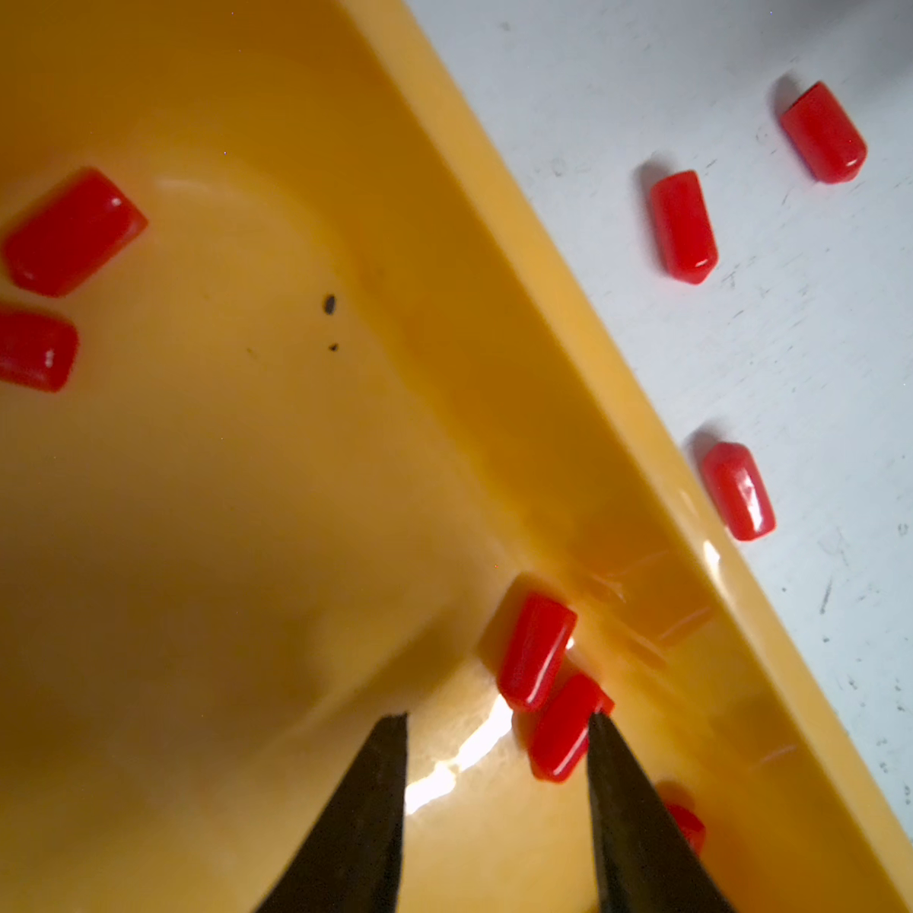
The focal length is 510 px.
From fingertips to the shallow yellow-orange plastic storage box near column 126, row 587, what's the distance? 3.1 inches
For the tiny red cylindrical plastic sleeve near column 20, row 347, what's the left/right correction for the gripper? 3.4 inches to the left
Estimate how much forward motion is left before the fingertips draw even with the tiny red cylindrical plastic sleeve near column 20, row 347. 1.1 inches
Using the camera on my hand, how far up or down is the tiny red cylindrical plastic sleeve near column 20, row 347 from where I point? 2.4 inches up
